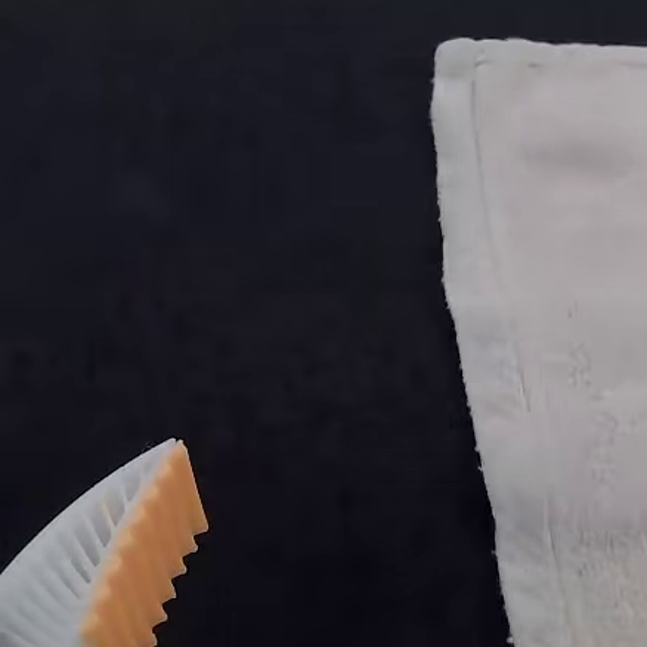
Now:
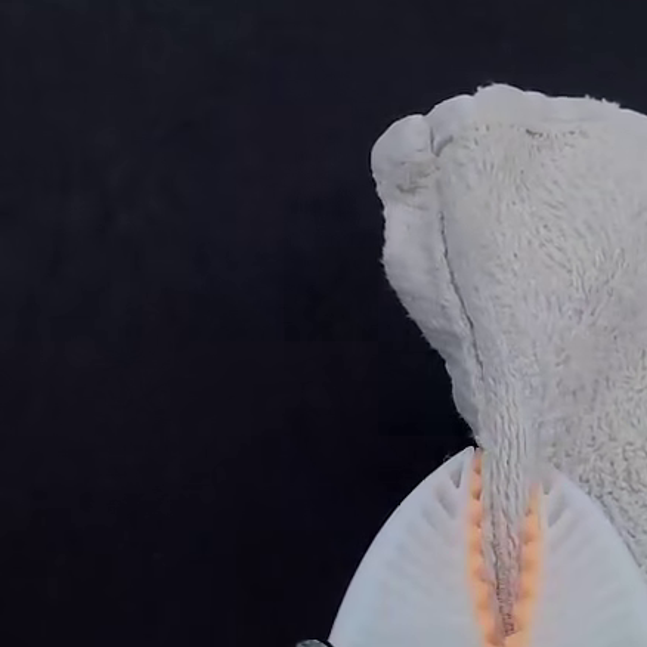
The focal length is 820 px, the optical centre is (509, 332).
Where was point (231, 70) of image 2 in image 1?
[387, 67]
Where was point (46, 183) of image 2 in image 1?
[199, 137]
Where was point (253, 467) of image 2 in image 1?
[361, 409]
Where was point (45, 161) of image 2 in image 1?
[200, 118]
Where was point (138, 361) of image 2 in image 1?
[267, 302]
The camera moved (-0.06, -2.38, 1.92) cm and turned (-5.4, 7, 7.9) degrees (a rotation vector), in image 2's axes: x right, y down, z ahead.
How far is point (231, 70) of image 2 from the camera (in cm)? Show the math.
Match in image 1: (387, 67)
Lens distortion: too large to triangulate
Depth ≈ 21.8 cm
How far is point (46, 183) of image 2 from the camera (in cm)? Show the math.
Match in image 1: (199, 137)
Lens distortion: too large to triangulate
Depth ≈ 19.7 cm
